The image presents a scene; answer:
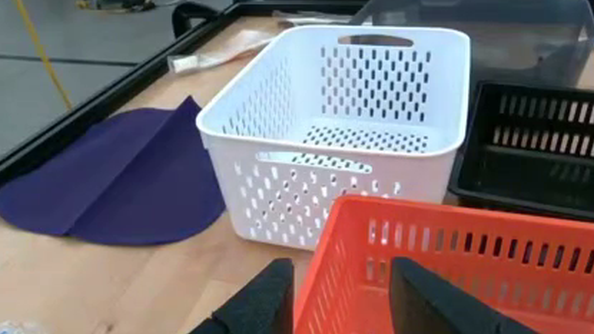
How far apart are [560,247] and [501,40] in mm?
317

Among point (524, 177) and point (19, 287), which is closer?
point (19, 287)

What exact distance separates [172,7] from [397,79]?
4145 millimetres

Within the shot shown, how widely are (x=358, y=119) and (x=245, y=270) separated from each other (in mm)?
195

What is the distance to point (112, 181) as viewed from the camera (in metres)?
0.358

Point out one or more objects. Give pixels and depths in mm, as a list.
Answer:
- orange bin [507,288]: 234 mm

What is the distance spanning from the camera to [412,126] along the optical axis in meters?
0.407

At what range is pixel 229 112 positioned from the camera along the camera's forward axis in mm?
304

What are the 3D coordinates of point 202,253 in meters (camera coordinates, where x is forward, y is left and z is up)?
(0.297, 0.061, -0.056)

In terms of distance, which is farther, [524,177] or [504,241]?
[524,177]

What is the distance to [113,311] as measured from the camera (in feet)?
0.853

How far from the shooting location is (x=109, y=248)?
0.307m

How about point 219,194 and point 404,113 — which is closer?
point 219,194

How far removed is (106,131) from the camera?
440 millimetres

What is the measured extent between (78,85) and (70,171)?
2.724 metres

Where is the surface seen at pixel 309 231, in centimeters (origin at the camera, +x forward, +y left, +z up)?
(27.4, -0.7, -3.8)

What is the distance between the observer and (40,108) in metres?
2.589

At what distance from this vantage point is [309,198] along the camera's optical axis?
255mm
